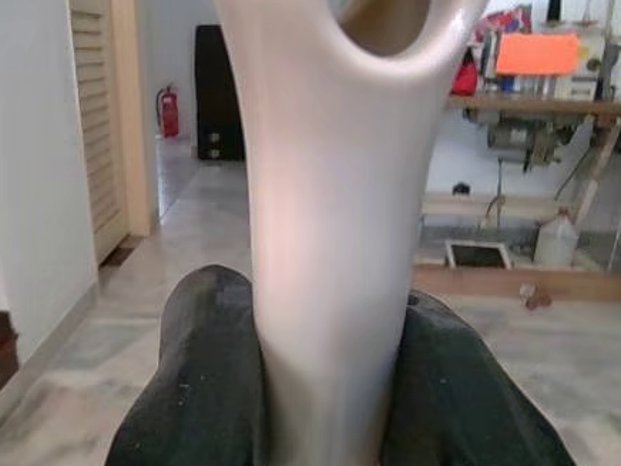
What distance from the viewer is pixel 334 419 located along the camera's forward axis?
7.7 centimetres

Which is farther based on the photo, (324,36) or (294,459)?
(294,459)

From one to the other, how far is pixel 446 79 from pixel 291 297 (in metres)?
0.030

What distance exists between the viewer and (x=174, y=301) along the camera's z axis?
0.318 ft

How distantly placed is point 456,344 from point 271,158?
0.112 feet

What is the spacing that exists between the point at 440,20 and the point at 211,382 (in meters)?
0.047

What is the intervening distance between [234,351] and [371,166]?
0.094 feet

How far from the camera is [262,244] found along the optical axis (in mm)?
72

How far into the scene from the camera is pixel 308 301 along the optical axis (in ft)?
0.229

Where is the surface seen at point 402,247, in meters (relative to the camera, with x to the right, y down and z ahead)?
(0.011, 0.002, 0.071)

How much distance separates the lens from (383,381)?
7.7 cm

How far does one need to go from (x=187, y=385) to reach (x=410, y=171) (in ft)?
0.114

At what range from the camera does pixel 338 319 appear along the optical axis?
2.74 inches

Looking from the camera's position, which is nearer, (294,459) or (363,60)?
(363,60)

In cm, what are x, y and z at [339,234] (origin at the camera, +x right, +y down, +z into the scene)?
(0.3, 0.0, 6.7)

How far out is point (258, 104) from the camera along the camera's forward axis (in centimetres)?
6.2

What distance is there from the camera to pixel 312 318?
70mm

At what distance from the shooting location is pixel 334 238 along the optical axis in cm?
6.7

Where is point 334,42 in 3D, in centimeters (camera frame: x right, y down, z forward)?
(0.2, -1.8, 5.7)

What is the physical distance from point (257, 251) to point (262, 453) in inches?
1.00
